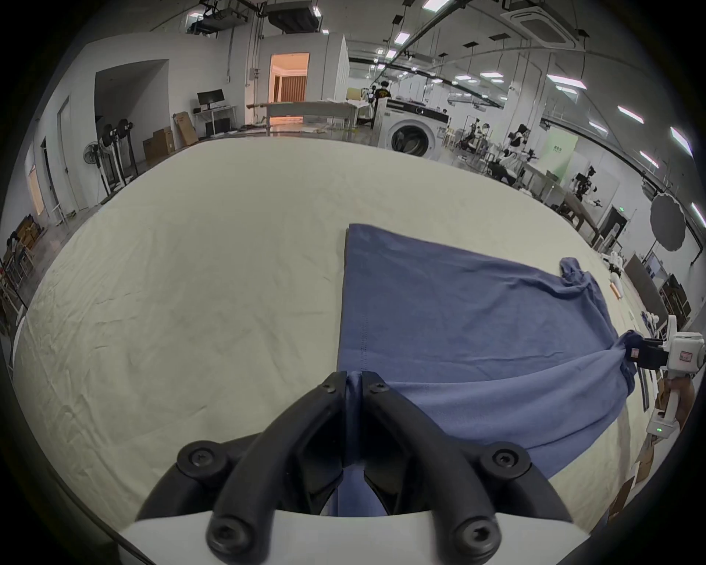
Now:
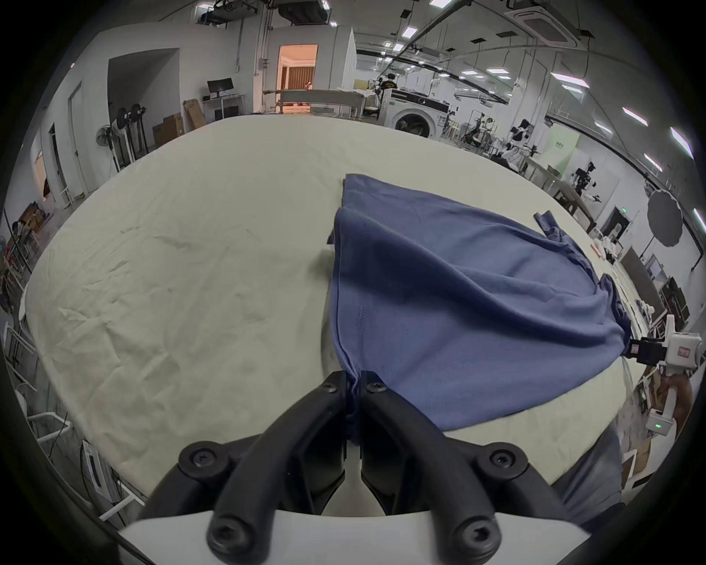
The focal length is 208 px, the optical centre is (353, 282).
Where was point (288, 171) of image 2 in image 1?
[219, 314]
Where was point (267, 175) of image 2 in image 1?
[188, 327]
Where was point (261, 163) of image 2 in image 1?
[187, 279]
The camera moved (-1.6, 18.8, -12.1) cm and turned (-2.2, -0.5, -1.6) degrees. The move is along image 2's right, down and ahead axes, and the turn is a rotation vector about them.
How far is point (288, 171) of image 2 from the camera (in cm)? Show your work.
In image 1: (219, 314)
Lens distortion: too large to triangulate
Depth by eye ≈ 28.0 cm
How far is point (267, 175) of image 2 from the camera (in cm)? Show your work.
In image 1: (188, 327)
Lens distortion: too large to triangulate
Depth by eye ≈ 26.5 cm
